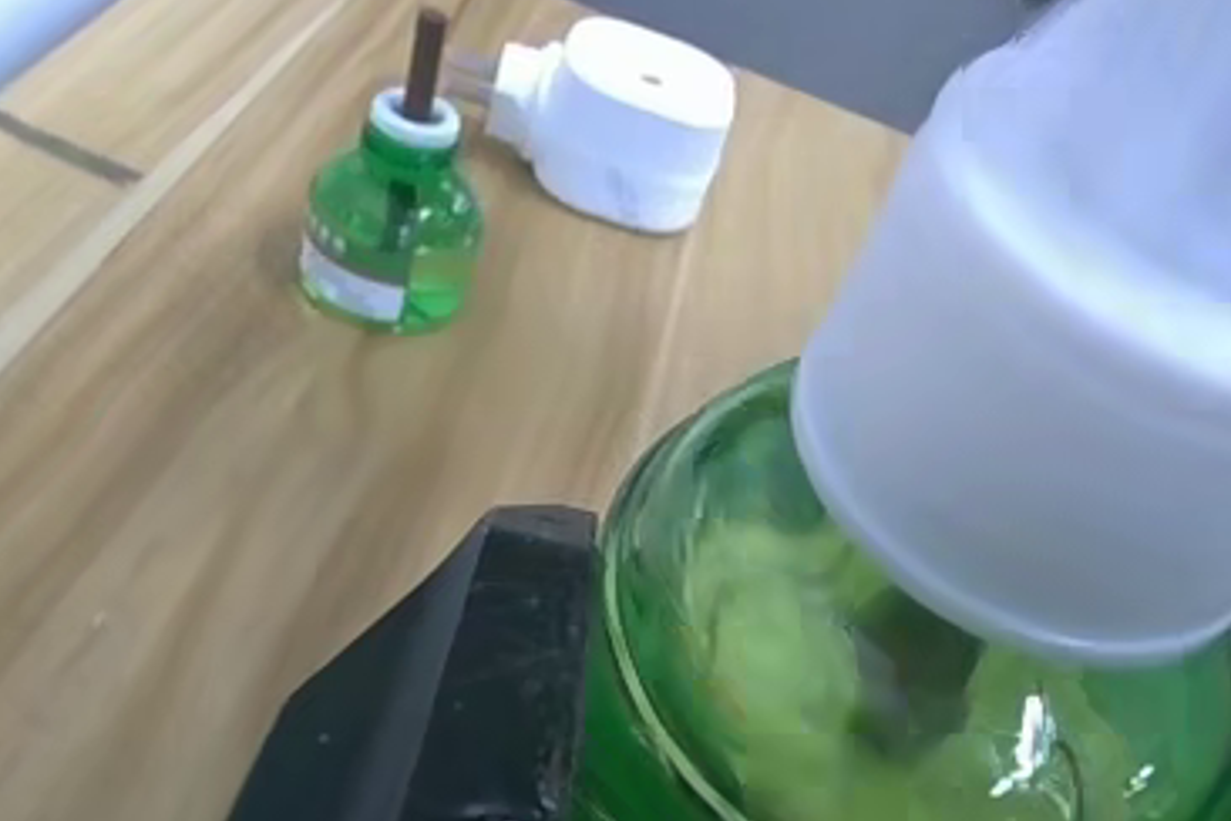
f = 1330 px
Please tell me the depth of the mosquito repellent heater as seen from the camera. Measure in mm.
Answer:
398 mm.
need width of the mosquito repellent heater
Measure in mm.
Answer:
73 mm.
